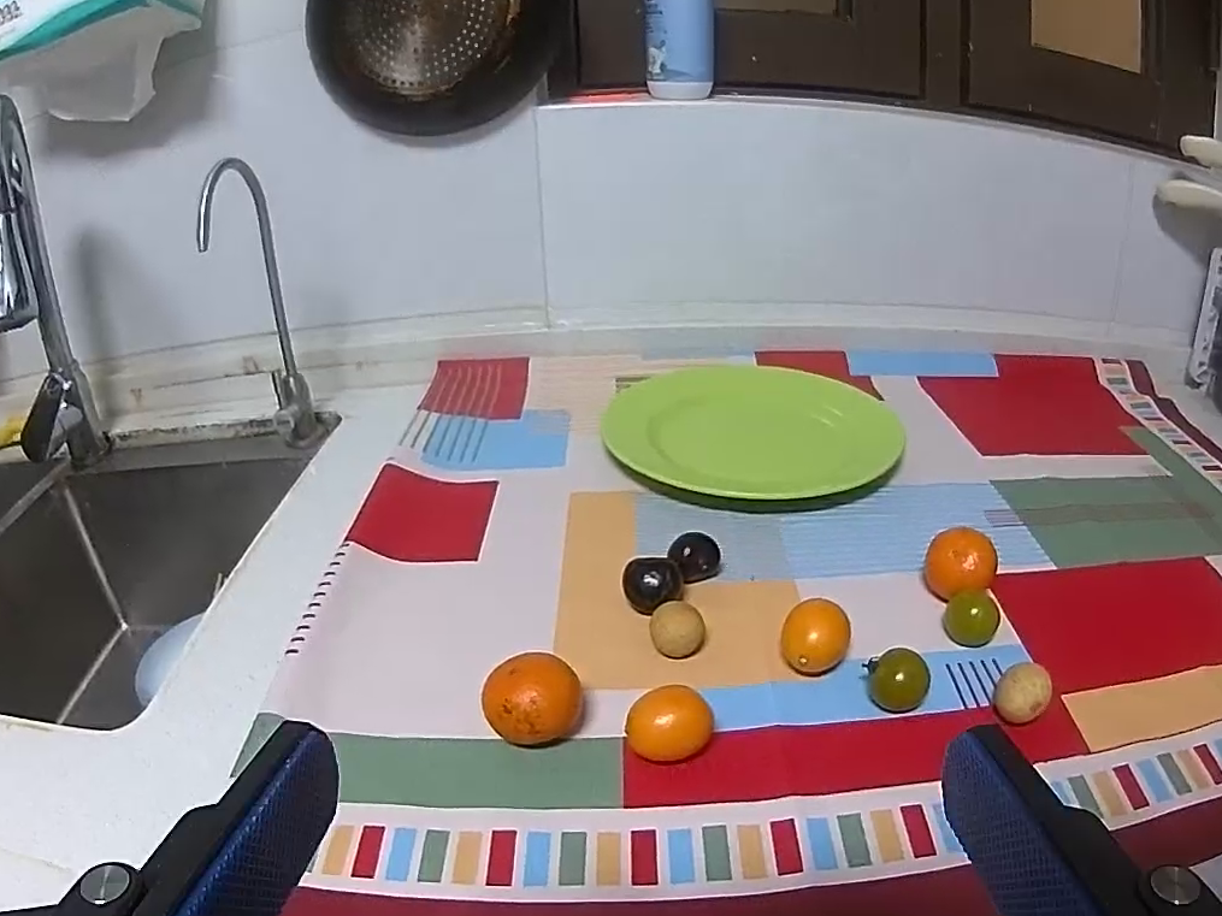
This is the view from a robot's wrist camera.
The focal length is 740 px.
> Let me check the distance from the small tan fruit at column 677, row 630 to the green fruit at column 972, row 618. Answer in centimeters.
roughly 14.7 cm
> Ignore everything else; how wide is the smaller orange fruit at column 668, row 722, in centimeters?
roughly 3.6 cm
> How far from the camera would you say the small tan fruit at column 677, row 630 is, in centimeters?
roughly 34.1 cm
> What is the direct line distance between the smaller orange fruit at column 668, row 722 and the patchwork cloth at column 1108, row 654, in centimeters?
roughly 24.1 cm
